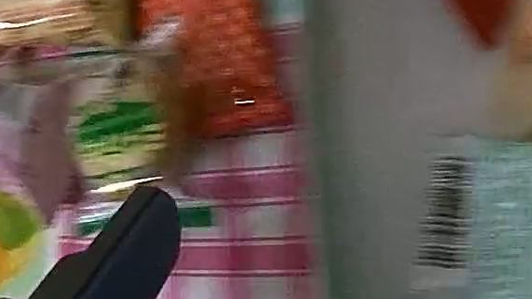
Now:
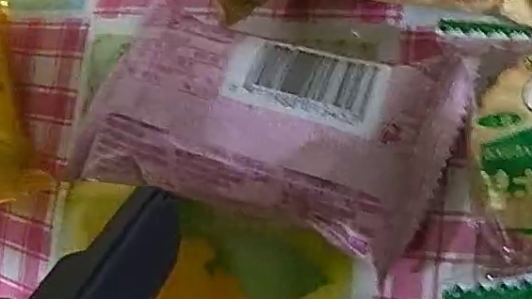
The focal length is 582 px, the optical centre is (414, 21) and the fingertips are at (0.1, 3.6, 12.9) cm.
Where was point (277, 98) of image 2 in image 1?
out of view
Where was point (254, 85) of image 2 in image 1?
out of view
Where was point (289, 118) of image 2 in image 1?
out of view
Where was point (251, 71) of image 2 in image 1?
out of view
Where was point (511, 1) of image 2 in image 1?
[100, 34]
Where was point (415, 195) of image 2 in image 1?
[60, 165]
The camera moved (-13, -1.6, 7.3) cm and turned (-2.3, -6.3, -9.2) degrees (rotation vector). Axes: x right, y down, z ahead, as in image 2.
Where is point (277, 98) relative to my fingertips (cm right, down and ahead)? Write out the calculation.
Match in image 1: out of view, so can't triangulate
Depth ~ 13.8 cm
Right of the camera = (x - centre x) * depth / focal length = (277 - 414) * 13.8 / 582 = -3.2 cm
Down from the camera = (y - centre y) * depth / focal length = (98 - 21) * 13.8 / 582 = 1.8 cm
From the fingertips = (right, down, depth) - fingertips = (-3.2, 1.8, 13.8) - (0.1, 3.6, 12.9) = (-3.3, -1.8, 0.9) cm
Between the fingers? maybe
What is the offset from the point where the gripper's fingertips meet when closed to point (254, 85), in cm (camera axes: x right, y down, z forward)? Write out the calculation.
Match in image 1: out of view, so can't triangulate
Depth ~ 13.9 cm
Right of the camera = (x - centre x) * depth / focal length = (254 - 414) * 13.9 / 582 = -3.8 cm
Down from the camera = (y - centre y) * depth / focal length = (85 - 21) * 13.9 / 582 = 1.5 cm
From the fingertips = (right, down, depth) - fingertips = (-3.8, 1.5, 13.9) - (0.1, 3.6, 12.9) = (-3.9, -2.1, 1.0) cm
Between the fingers? maybe
